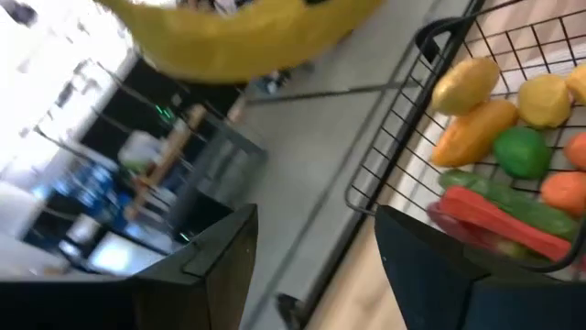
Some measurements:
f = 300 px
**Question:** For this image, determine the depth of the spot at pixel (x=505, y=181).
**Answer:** Around 13.8 inches

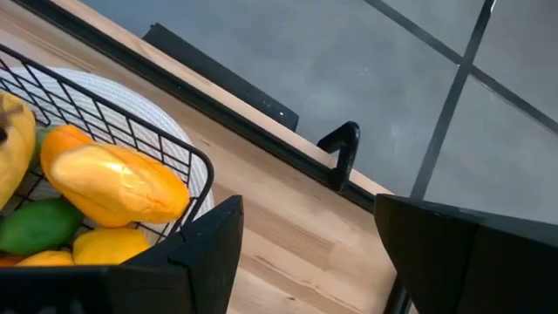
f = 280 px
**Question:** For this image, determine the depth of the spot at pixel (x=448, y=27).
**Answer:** Around 68.4 inches

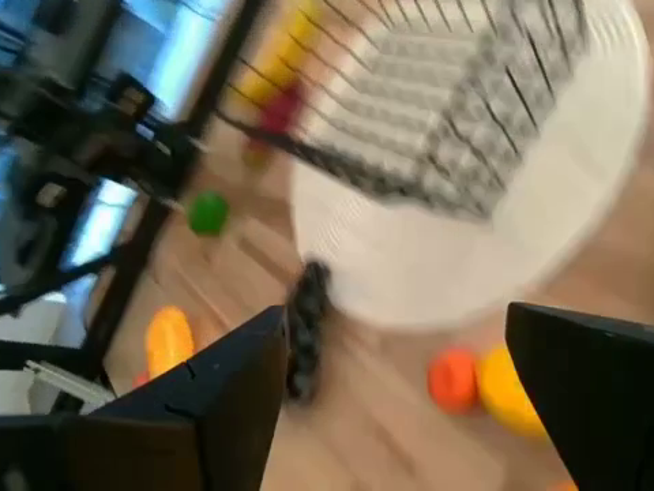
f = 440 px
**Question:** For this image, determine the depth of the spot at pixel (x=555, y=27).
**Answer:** Around 14.2 inches

